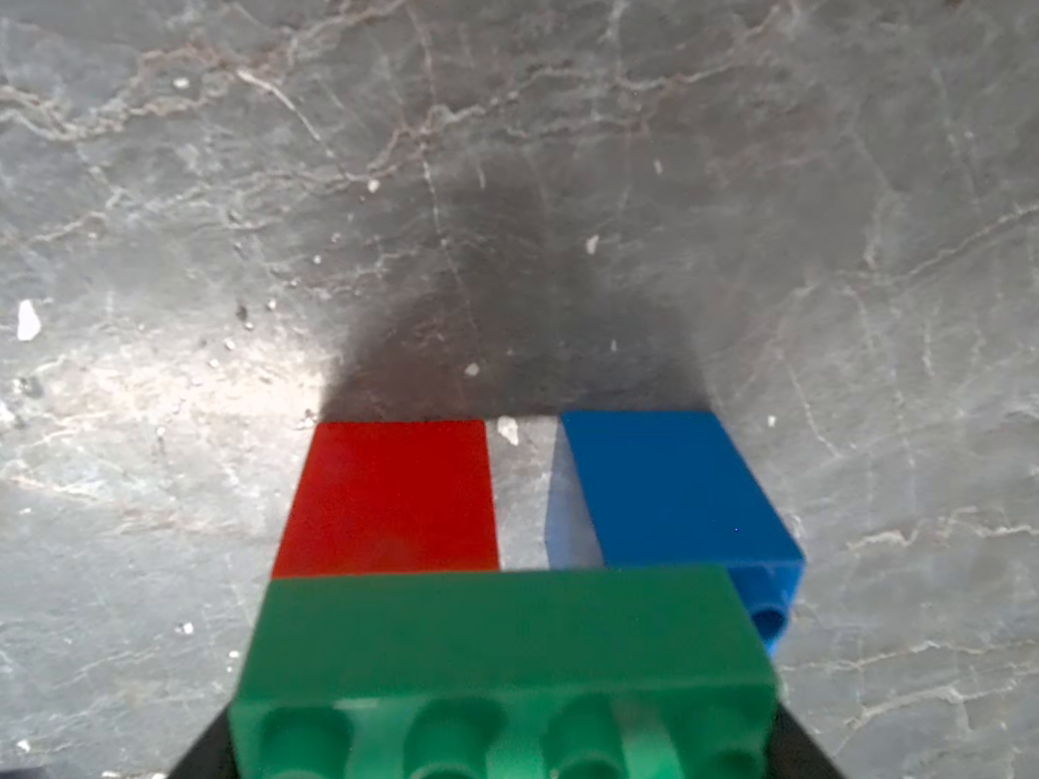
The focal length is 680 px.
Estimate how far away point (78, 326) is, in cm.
11.5
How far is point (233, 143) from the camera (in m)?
0.104
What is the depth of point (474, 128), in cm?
10.7
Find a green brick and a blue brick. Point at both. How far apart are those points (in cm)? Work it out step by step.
Green brick: at (477, 726), depth ~ 7.4 cm
Blue brick: at (658, 496), depth ~ 11.3 cm
Difference in the image plane ~ 3.2 cm
Depth difference = 11.3 - 7.4 = 3.9 cm
Total distance = sqrt(difference in the image plane**2 + depth difference**2) = sqrt(3.2**2 + 3.9**2) = 5.0 cm
